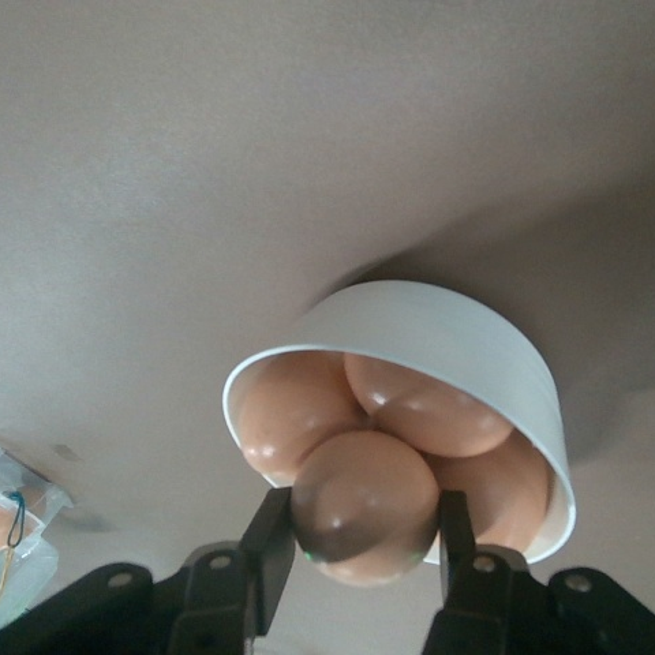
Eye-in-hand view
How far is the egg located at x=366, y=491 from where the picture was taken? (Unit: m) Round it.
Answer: 0.14 m
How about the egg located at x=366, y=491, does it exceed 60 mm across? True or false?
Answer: false
